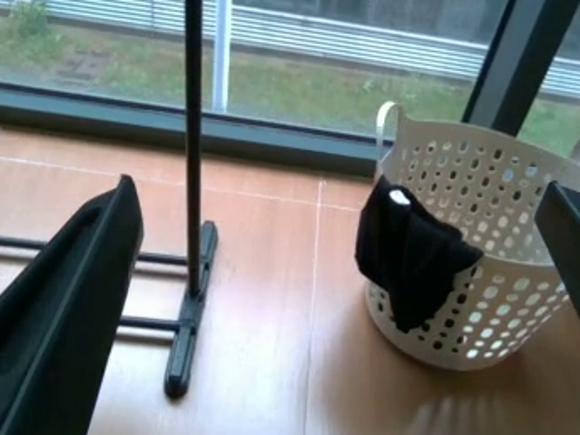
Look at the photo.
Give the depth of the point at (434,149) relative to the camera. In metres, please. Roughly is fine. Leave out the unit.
1.09

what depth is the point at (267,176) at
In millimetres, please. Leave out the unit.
1405

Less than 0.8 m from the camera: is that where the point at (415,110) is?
No.

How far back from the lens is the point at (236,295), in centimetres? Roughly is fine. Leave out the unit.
108

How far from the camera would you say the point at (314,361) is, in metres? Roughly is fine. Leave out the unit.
0.98

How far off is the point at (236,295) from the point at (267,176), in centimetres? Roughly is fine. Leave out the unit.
42

